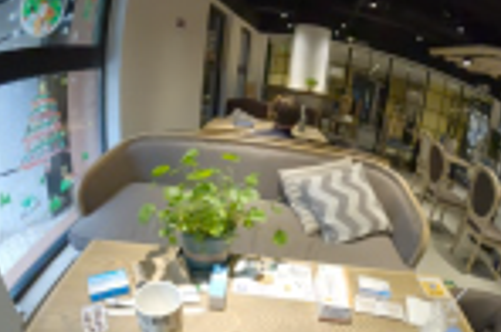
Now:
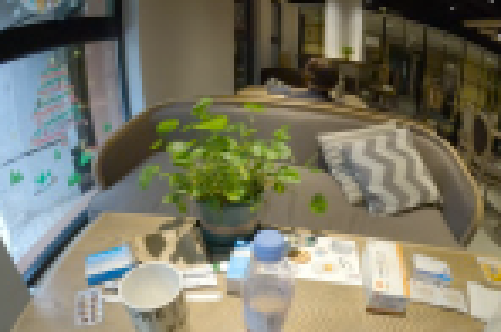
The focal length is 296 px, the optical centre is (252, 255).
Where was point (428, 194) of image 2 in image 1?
[378, 223]
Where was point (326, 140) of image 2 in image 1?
[287, 176]
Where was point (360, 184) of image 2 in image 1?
[316, 216]
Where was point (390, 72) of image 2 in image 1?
[353, 103]
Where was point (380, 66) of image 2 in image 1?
[343, 96]
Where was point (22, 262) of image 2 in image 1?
[7, 281]
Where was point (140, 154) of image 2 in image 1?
[117, 183]
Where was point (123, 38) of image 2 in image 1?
[106, 69]
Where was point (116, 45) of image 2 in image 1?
[99, 75]
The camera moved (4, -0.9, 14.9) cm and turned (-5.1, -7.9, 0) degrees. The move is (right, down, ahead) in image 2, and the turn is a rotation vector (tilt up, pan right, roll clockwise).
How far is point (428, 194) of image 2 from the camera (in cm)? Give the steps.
Same point in image 1: (378, 223)
Lens distortion: too large to triangulate
Depth: about 117.7 cm
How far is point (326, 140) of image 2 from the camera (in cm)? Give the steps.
Same point in image 1: (287, 176)
Lens distortion: too large to triangulate
Depth: about 134.1 cm
